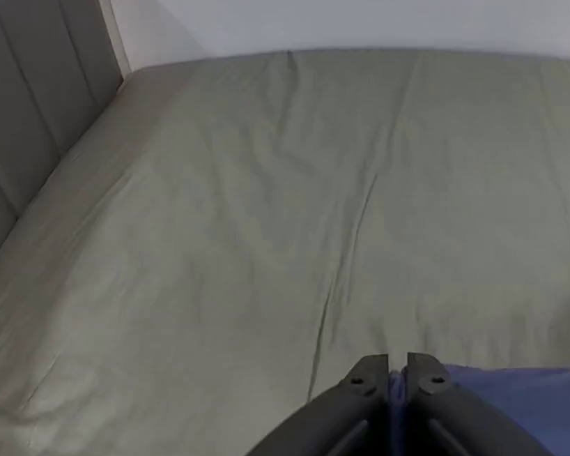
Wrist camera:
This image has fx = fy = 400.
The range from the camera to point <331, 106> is 66.9 centimetres.
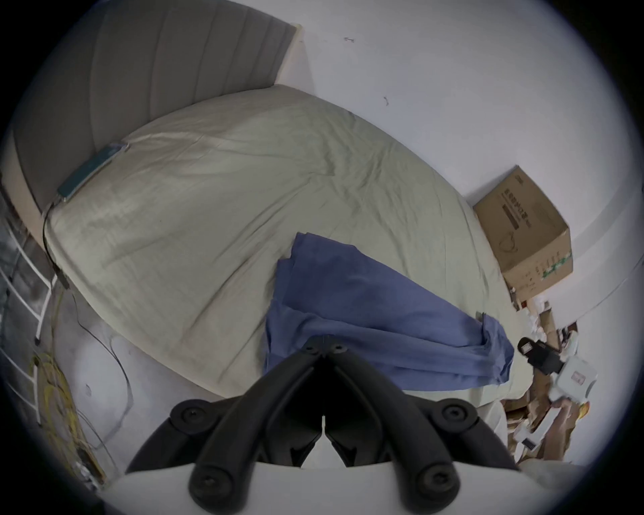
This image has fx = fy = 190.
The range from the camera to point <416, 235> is 39.2 centimetres.
